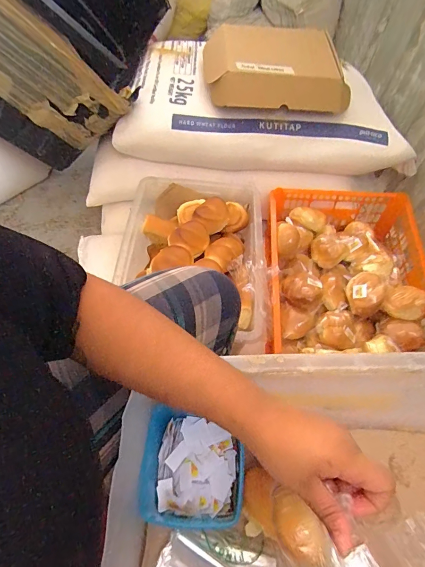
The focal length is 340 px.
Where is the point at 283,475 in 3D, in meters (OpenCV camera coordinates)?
(0.052, 0.141, 0.247)

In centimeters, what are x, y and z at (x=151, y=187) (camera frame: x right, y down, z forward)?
(-14.5, -22.8, 80.1)

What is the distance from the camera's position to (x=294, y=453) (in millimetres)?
243

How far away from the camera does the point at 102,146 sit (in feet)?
2.74

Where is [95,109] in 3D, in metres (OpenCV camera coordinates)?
(-0.251, -0.374, 0.725)

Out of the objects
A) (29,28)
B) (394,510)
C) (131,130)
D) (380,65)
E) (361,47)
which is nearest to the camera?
(394,510)

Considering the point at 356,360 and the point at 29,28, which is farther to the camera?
the point at 29,28

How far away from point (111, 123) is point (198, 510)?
765 mm

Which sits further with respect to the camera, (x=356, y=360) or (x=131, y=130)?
(x=131, y=130)

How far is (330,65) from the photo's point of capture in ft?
2.72

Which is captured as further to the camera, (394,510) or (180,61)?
(180,61)

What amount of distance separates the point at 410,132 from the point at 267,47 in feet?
1.44

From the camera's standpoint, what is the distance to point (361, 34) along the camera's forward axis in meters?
1.16

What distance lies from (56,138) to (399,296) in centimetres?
84.3

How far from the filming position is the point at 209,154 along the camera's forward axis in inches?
31.76

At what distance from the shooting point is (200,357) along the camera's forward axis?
0.28 meters

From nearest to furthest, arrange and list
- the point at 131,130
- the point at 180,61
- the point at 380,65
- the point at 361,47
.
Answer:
the point at 131,130, the point at 180,61, the point at 380,65, the point at 361,47

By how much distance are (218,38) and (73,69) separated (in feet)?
1.19

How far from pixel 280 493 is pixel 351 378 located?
12.7 centimetres

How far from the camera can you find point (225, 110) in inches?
30.48

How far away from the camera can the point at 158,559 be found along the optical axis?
0.39 metres

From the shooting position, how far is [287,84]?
75.1 centimetres

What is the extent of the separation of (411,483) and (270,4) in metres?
1.58
